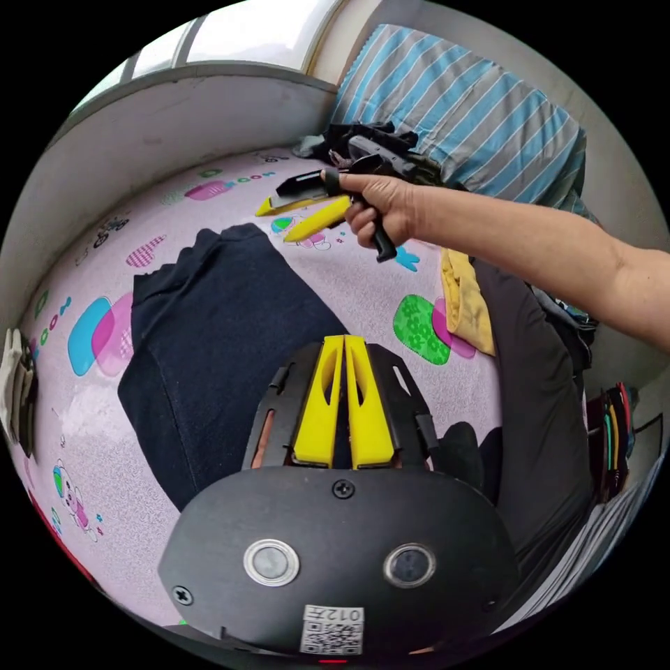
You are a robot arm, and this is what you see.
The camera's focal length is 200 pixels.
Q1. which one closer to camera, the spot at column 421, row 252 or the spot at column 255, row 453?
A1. The spot at column 255, row 453.

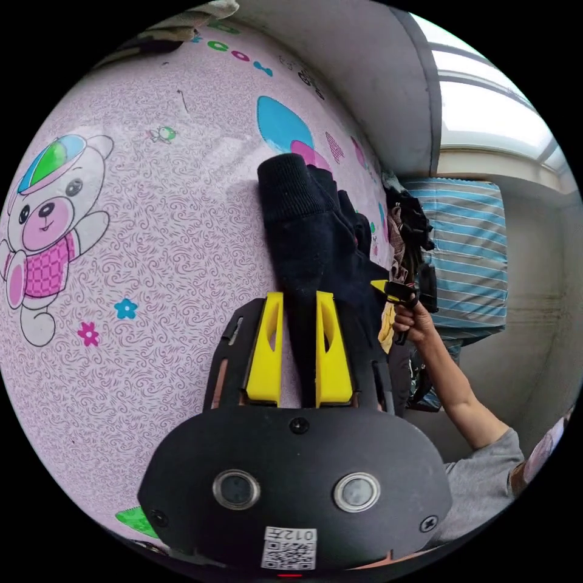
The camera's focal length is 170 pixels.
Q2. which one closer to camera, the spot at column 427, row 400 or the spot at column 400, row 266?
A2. The spot at column 400, row 266.

